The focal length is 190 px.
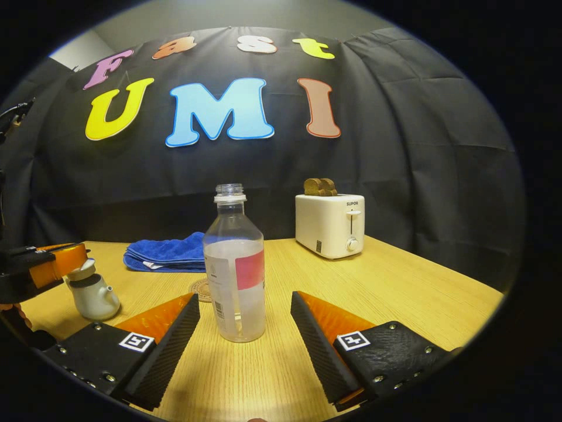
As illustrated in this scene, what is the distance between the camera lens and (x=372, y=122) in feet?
2.075

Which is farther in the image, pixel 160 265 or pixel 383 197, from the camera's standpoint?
pixel 383 197

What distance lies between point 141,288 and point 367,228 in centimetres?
74.1

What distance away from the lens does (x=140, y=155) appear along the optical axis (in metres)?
0.490

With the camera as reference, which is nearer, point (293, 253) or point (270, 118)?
point (293, 253)

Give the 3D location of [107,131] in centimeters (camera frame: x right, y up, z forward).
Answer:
(-63.6, 36.5, 42.1)

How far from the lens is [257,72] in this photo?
53.9 centimetres

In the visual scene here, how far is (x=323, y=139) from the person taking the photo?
61.9 centimetres

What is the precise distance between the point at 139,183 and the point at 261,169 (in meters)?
0.432

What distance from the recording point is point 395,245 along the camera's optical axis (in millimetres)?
707

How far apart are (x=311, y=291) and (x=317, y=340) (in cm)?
22.7

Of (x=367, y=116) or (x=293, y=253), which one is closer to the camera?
(x=293, y=253)

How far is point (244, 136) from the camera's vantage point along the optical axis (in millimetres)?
562

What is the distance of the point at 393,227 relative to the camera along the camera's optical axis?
0.694 metres

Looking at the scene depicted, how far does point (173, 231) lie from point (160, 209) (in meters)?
0.097

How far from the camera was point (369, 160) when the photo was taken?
25.63 inches

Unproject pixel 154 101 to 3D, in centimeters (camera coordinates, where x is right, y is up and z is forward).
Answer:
(-43.7, 47.7, 46.8)

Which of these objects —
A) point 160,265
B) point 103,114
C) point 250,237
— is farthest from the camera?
point 103,114

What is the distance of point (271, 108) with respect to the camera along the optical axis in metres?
0.567

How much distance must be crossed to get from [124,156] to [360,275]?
0.812m

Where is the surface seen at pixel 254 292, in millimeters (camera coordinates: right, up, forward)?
(-22, -85, 158)

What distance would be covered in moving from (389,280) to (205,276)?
1.204ft

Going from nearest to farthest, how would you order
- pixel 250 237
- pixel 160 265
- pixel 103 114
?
1. pixel 250 237
2. pixel 160 265
3. pixel 103 114
